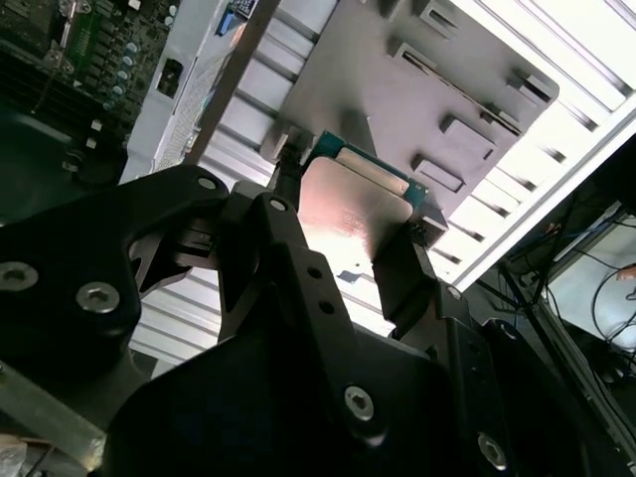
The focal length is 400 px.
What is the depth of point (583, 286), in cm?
142.1
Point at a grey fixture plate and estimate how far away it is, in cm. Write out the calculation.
Position in the image: (431, 111)
Opposite edges: (321, 36), (511, 146)
Size in pixels = √((511 − 321)² + (146 − 36)²) = 220 px
True size ≈ 21.5 cm
Depth = focal length × true size / size in pixels = 400 × 21.5 / 220 = 39.1 cm
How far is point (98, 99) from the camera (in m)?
0.360
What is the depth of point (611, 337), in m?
1.577
